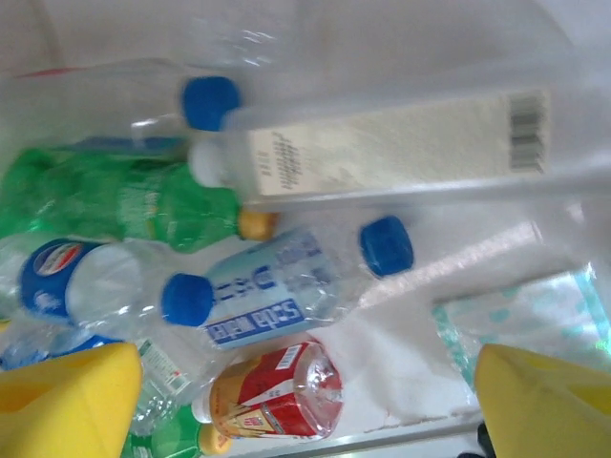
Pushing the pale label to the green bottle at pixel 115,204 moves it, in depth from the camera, farther
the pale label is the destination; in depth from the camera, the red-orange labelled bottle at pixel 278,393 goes closer
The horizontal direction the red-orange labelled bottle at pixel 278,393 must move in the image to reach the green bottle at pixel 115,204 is left.
